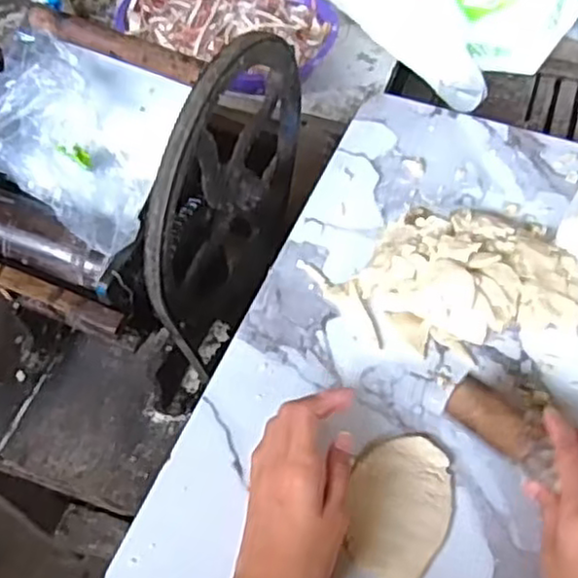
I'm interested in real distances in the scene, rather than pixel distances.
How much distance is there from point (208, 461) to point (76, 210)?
242mm

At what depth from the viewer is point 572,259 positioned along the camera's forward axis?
53.8 centimetres

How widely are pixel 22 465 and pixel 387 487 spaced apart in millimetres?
432

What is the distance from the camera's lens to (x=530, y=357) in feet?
1.69

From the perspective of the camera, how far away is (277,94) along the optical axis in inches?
24.82

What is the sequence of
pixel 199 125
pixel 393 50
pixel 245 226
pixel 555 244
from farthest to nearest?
1. pixel 393 50
2. pixel 245 226
3. pixel 555 244
4. pixel 199 125

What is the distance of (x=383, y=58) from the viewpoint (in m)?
1.02

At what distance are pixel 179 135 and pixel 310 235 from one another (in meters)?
0.15

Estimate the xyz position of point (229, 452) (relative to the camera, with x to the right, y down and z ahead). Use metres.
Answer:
(-0.041, 0.113, 0.482)

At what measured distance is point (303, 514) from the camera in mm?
401

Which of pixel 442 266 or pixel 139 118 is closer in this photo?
pixel 442 266

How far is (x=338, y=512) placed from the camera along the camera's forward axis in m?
0.41

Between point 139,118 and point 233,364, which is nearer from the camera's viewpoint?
point 233,364

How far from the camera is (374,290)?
0.54 metres

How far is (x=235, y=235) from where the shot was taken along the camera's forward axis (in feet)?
2.34

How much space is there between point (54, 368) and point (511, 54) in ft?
2.41

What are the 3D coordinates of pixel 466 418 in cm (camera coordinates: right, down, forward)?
(11.5, 8.4, 44.7)

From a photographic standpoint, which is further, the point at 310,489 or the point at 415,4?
the point at 415,4

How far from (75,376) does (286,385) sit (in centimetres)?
33.6

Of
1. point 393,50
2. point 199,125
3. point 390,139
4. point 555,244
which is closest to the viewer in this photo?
point 199,125

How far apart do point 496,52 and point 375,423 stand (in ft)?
2.24

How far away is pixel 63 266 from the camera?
57.2cm

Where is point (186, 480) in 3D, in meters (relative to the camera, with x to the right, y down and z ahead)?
(-0.069, 0.130, 0.474)
